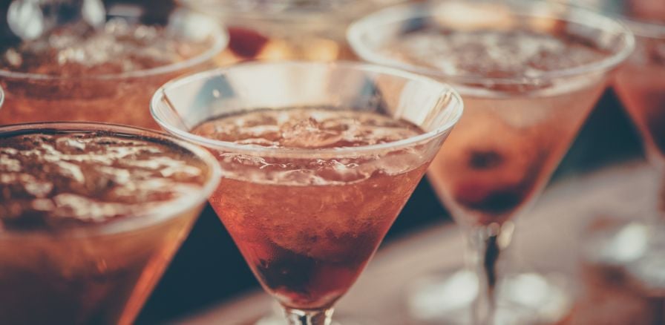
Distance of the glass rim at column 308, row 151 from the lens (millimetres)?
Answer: Roughly 385 millimeters.
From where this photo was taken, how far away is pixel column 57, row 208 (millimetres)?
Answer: Roughly 348 millimeters.
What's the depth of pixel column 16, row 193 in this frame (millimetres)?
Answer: Roughly 355 millimeters.
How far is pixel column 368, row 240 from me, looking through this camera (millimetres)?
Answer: Roughly 430 millimeters.
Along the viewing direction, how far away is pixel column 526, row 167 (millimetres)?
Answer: Roughly 559 millimeters.
